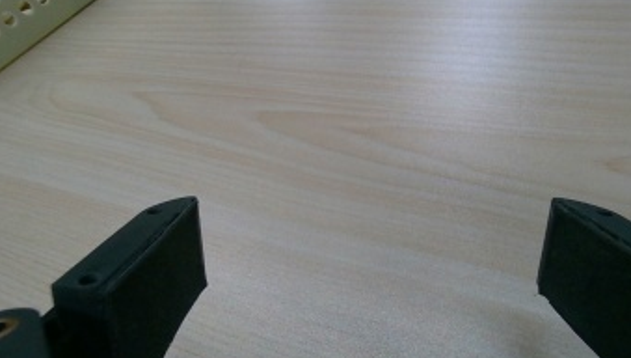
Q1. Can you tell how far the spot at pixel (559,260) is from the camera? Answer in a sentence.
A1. The depth is 85 mm.

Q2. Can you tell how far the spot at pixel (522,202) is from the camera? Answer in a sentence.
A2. The depth is 136 mm.

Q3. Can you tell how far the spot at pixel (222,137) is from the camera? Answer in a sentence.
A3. The depth is 194 mm.

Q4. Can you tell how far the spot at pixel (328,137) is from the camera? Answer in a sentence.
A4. The depth is 178 mm.

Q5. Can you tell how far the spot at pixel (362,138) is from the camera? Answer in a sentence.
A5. The depth is 173 mm.

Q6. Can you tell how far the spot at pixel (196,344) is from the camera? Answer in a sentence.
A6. The depth is 129 mm.

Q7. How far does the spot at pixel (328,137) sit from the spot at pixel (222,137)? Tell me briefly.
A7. Close to 52 mm.

